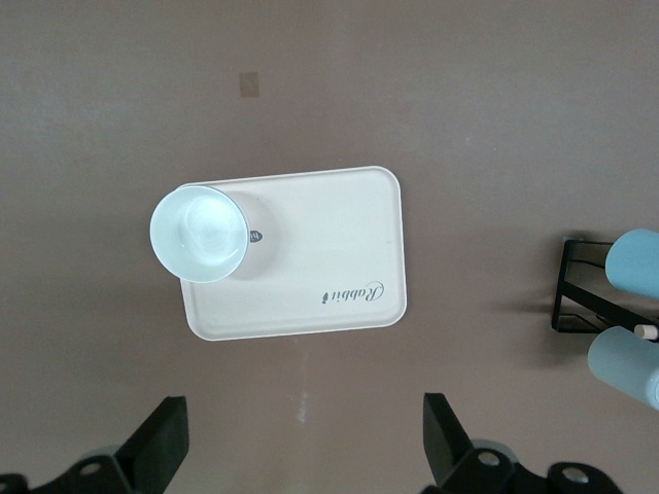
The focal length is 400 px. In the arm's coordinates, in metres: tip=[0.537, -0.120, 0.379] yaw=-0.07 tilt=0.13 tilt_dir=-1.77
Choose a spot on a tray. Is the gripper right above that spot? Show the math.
Tray: pixel (339, 238)
Spot straight below the gripper: (329, 236)
Error right in the image ≈ 0.012 m
Error up in the image ≈ -0.002 m
Image right, in the arm's axes = (cos(yaw), sin(yaw)) = (cos(-0.07), sin(-0.07)) = (0.998, -0.070)
Image up, in the arm's axes = (-sin(yaw), cos(yaw)) = (0.070, 0.998)
Move = error right × image right + error up × image up = 0.012 × (0.998, -0.070) + (-0.002) × (0.070, 0.998) = (0.012, -0.003) m
New position = tip + move = (0.537, -0.120) + (0.012, -0.003) = (0.549, -0.123) m
Distance to move = √(0.012² + (-0.003)²) = 0.012 m
Lined up (within 0.02 m)? 0.012 < 0.02, so yes
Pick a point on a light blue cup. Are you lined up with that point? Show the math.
Light blue cup: pixel (633, 261)
Spot straight below the gripper: (329, 236)
Error right in the image ≈ 0.335 m
Error up in the image ≈ -0.017 m
Image right, in the arm's axes = (cos(yaw), sin(yaw)) = (cos(-0.07), sin(-0.07)) = (0.998, -0.070)
Image up, in the arm's axes = (-sin(yaw), cos(yaw)) = (0.070, 0.998)
Move = error right × image right + error up × image up = 0.335 × (0.998, -0.070) + (-0.017) × (0.070, 0.998) = (0.333, -0.040) m
New position = tip + move = (0.537, -0.120) + (0.333, -0.040) = (0.870, -0.160) m
Distance to move = √(0.333² + (-0.040)²) = 0.335 m
Lined up (within 0.02 m)? 0.335 ≥ 0.02, so no
